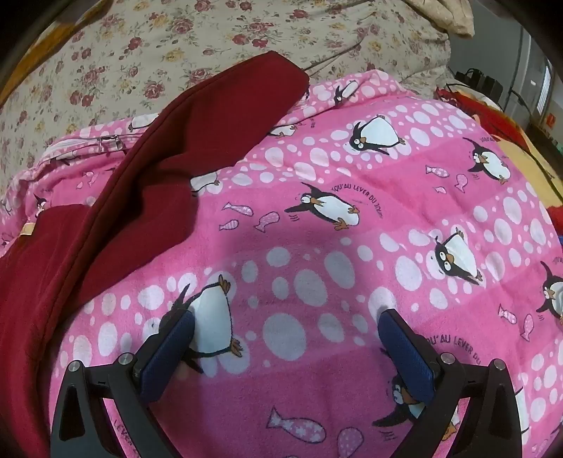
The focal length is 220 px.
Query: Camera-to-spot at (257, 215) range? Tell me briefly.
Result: Depth: 158 mm.
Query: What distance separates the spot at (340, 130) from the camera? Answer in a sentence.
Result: That's 202 mm.
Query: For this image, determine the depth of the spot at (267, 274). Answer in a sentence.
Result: It's 123 mm away.
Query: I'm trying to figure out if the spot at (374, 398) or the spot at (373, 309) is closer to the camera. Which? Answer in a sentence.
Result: The spot at (374, 398) is closer to the camera.
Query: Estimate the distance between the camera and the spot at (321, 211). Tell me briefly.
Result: Looks like 159 mm.
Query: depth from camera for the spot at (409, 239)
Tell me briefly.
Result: Depth: 140 mm.
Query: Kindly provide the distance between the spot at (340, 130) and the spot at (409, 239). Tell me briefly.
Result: Somewhere around 138 mm.
